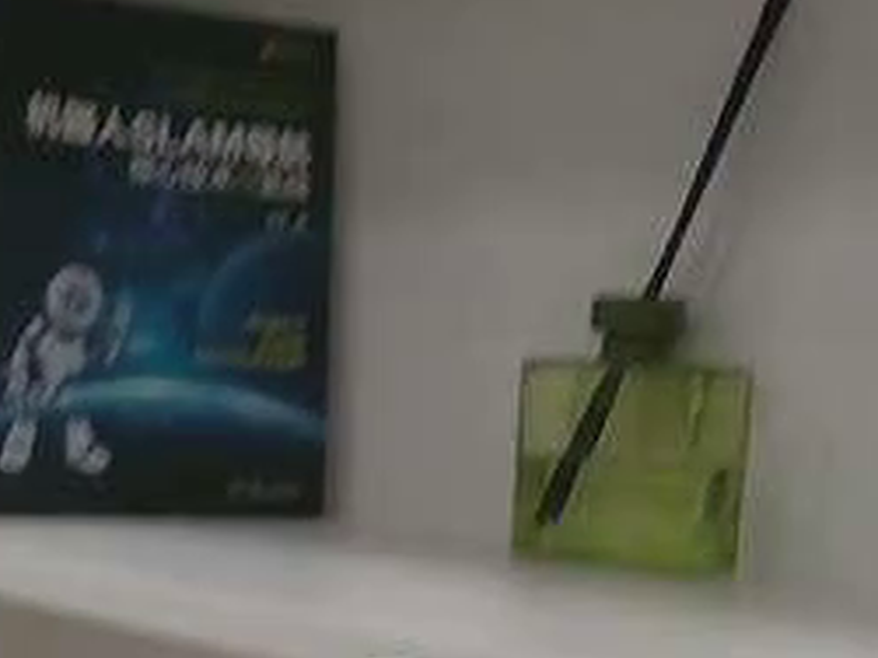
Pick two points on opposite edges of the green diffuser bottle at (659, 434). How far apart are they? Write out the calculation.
True span ≈ 9.9 cm
Opposite edges: (518, 422), (748, 443)
Apparent span = √((748 - 518)² + (443 - 422)²) = 231 px
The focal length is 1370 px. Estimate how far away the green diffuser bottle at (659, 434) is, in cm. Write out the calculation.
Depth = focal length · true span / apparent span = 1370 · 9.9 / 231 = 58.7 cm
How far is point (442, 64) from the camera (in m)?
0.677
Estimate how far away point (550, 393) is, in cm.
60.3
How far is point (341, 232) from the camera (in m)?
0.728
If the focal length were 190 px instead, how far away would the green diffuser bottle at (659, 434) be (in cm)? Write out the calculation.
Depth = focal length · true span / apparent span = 190 · 9.9 / 231 = 8.1 cm
